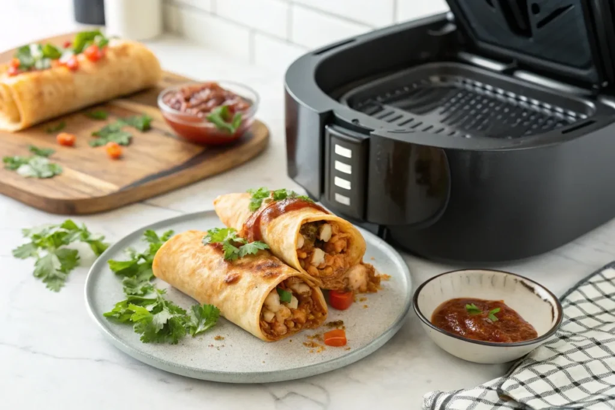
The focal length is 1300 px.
Q: Estimate the distance that separates the white ceramic bowl at pixel x=489, y=290 and the point at x=516, y=39. Give it in mm. No need to be exact. Write numbers in words.
A: two hundred forty-six millimetres
Q: From this vantage point, how far off is the cilantro sprig at pixel x=154, y=300, in mm? No need to be exact. Write numbers in words.
A: nine hundred seventy-four millimetres
Q: Quick check: how far is the chopped cilantro garnish at pixel x=232, y=244 from the golden-brown tortilla at pixel x=227, y=278, in mm? No need to be exact. Write numbers in words.
A: thirty-nine millimetres
Q: The point at x=534, y=247 — depth, in mm? No need to be exact. Write numbers in words.
A: one thousand eight millimetres
Q: Let me know the depth of the chopped cilantro garnish at pixel x=232, y=244. Give it in mm. No need to be exact. Write numbers in words.
A: nine hundred eighty-eight millimetres
Q: How far is the speckled gray plate at pixel x=242, y=343 to the cilantro sprig at pixel x=154, y=300, in mm? No need to be exact. Write numbers in words.
A: eighty-three millimetres
Q: How much is the distance from the point at x=534, y=247 to the point at x=93, y=211, in mm? No need to be exact. Write numbers in words.
A: three hundred eighty-nine millimetres
